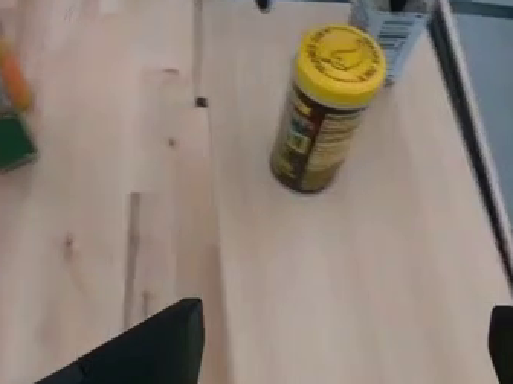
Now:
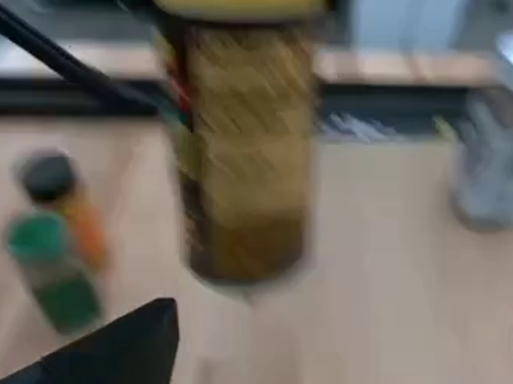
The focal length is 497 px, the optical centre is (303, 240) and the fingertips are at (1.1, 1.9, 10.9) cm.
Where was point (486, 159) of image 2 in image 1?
[366, 29]
